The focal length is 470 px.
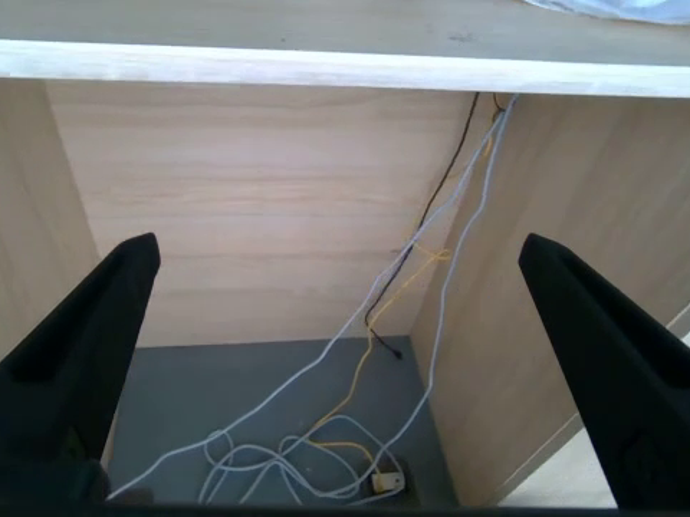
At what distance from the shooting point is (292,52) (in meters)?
0.228

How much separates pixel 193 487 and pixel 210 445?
88 mm

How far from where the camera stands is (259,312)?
1.118 metres

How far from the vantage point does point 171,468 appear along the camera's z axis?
0.972m

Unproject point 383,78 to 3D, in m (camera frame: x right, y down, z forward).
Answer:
(0.019, -0.088, 0.241)

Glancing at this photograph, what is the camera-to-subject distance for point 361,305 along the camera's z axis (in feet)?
3.810

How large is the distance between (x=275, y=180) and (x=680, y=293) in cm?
60.9

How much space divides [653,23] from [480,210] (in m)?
0.607

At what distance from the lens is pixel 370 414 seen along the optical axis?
3.640 ft

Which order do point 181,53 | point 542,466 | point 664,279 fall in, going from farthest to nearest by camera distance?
point 542,466
point 664,279
point 181,53

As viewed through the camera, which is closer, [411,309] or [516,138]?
[516,138]

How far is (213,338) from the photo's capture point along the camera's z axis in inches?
45.49

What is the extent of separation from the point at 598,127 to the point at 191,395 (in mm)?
930

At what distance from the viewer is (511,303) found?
32.76 inches

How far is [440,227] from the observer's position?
101.0 centimetres

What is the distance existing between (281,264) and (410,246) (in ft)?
0.905

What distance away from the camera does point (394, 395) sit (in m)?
1.148

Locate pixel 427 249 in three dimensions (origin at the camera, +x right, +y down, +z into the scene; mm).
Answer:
(176, -17, 1050)

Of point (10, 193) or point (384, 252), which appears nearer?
point (10, 193)

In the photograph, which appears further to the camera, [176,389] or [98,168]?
[176,389]

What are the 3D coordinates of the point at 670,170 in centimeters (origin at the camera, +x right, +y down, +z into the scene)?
(34.8, -9.5, 54.9)

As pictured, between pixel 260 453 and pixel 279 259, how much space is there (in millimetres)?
418

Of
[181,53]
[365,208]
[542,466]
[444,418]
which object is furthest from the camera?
[444,418]
